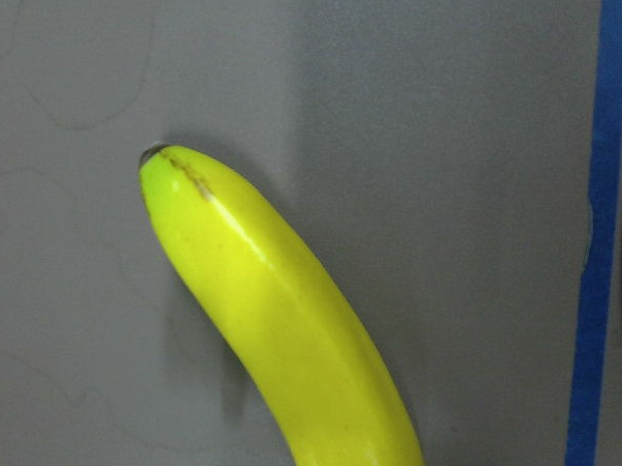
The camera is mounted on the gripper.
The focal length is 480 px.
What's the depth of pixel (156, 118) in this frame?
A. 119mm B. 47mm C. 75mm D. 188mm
D.
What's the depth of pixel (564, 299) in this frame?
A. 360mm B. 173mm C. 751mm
B.
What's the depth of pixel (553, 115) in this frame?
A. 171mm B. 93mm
A.
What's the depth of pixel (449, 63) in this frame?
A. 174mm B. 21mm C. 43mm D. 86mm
A.
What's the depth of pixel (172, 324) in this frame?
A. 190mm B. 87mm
A.
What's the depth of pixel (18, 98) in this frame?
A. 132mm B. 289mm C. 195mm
C.
